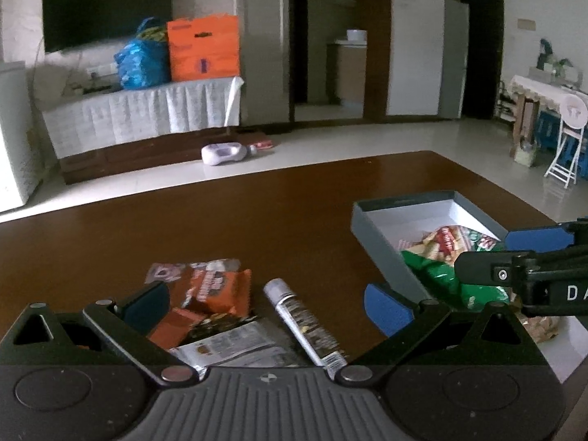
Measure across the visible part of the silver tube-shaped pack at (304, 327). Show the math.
Physical size ≈ 2.3 cm
Edges: (293, 336), (317, 319)
Size in the image = √((317 - 293)² + (336 - 319)²) = 29 px
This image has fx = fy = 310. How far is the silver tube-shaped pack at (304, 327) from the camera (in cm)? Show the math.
Distance from the camera = focal length · physical size / size in the image = 310 · 2.3 / 29 = 24.6 cm
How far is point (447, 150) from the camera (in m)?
2.17
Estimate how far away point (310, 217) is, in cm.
39.9
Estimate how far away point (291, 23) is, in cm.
202.5
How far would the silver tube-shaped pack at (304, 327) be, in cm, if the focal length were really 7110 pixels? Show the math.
Distance from the camera = focal length · physical size / size in the image = 7110 · 2.3 / 29 = 563.9 cm
